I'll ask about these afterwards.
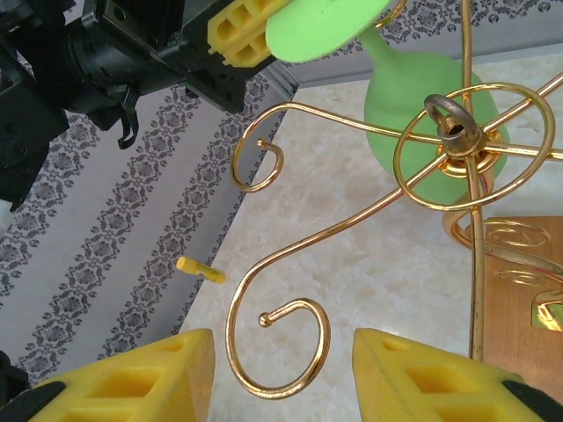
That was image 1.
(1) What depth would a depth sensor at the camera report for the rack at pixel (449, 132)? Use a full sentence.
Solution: Seen from the camera, the rack at pixel (449, 132) lies at a depth of 13.3 cm.
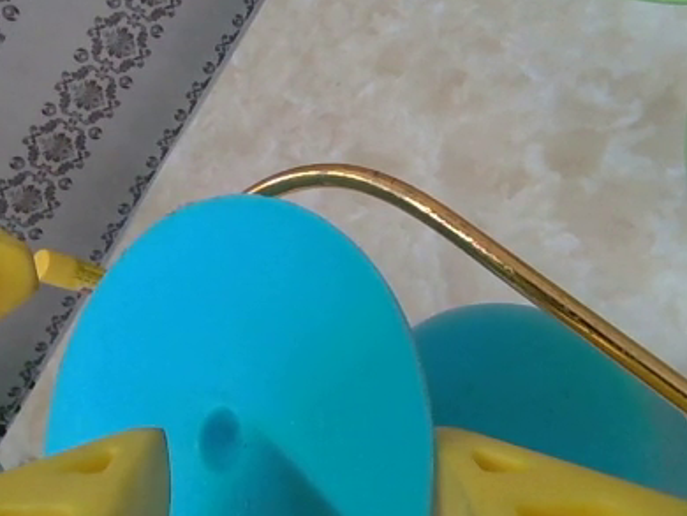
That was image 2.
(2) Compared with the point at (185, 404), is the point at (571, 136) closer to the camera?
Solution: nope
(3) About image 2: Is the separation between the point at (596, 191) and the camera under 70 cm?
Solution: yep
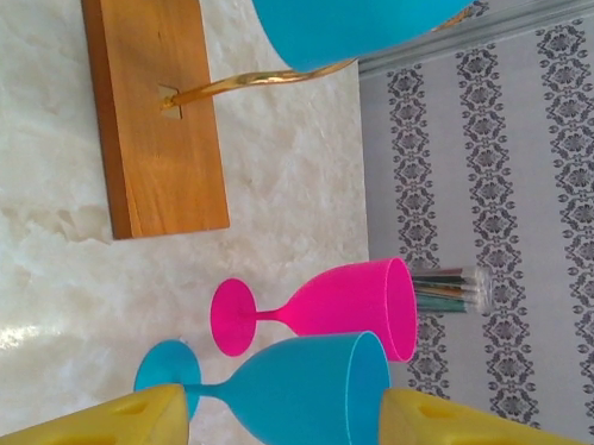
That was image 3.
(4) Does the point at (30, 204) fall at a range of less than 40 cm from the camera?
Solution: yep
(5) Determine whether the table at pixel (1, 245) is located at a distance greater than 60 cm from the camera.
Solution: nope
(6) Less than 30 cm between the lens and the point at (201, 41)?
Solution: nope
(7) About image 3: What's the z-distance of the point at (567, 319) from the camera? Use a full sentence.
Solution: The point at (567, 319) lies at roughly 73.9 cm from the camera.
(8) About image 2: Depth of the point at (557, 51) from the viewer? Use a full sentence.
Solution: The z-distance from the camera to the point at (557, 51) is 47.4 cm.
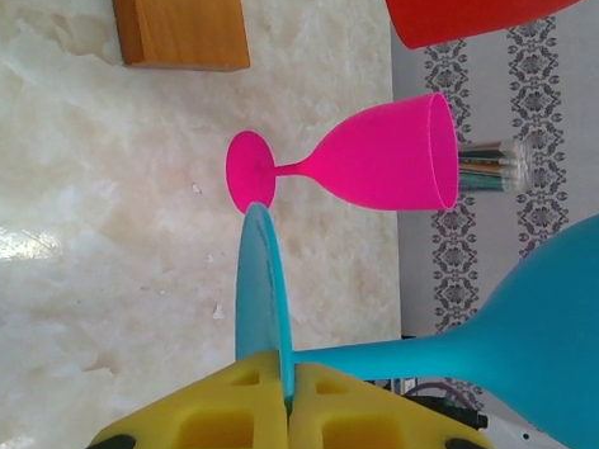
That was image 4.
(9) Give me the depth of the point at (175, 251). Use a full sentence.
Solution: From where the picture was taken, the point at (175, 251) is about 34.7 cm away.
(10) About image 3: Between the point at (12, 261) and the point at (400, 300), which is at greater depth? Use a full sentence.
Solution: Of the point at (12, 261) and the point at (400, 300), the more distant from the viewpoint is the point at (400, 300).
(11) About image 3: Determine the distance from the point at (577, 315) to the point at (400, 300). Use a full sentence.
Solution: The point at (577, 315) and the point at (400, 300) sit about 48.4 cm from each other.
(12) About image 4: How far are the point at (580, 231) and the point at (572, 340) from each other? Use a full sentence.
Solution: The 3D distance between the point at (580, 231) and the point at (572, 340) comes to 2.8 cm.
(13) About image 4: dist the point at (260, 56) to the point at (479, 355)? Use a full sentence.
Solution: As the crow flies, the point at (260, 56) to the point at (479, 355) is 38.8 cm.
